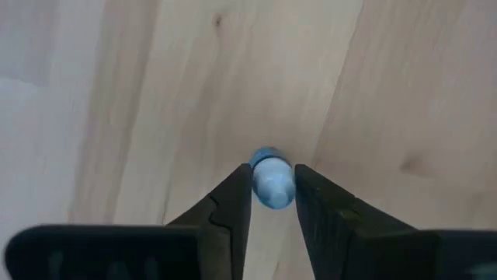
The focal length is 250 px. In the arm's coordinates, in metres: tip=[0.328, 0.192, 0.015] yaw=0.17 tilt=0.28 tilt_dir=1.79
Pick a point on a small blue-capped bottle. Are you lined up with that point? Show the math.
Small blue-capped bottle: pixel (271, 187)
Going straight down, the gripper lands at: (273, 183)
Gap right in the picture: about -0.003 m
Gap up in the picture: about 0.002 m
Picture right, in the arm's axes = (cos(yaw), sin(yaw)) = (cos(0.17), sin(0.17)) = (0.986, 0.169)
Picture up, in the arm's axes = (-sin(yaw), cos(yaw)) = (-0.169, 0.986)
Move = gap right * picture right + gap up * picture up = -0.003 * (0.986, 0.169) + 0.002 * (-0.169, 0.986) = (-0.003, 0.001) m
Target = tip + move = (0.328, 0.192) + (-0.003, 0.001) = (0.325, 0.193) m
Distance to move = sqrt((-0.003)^2 + 0.001^2) = 0.003 m
Lined up (within 0.02 m)? 0.003 < 0.02, so yes
